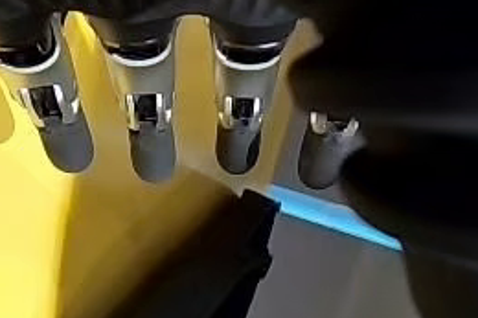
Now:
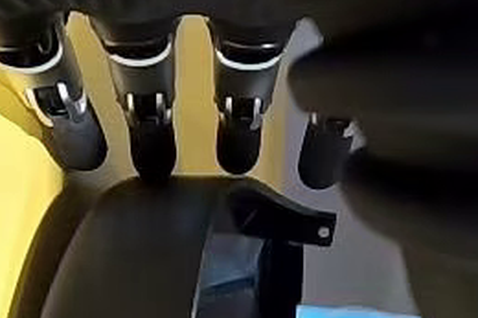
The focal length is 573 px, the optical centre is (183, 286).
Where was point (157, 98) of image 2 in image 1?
on the gripper
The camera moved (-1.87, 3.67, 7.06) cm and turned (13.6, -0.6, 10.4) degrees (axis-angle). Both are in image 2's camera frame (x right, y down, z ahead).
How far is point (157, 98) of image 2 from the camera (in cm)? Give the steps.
Same point in image 1: it moves with the camera, so can't triangulate
Depth ≈ 16.1 cm
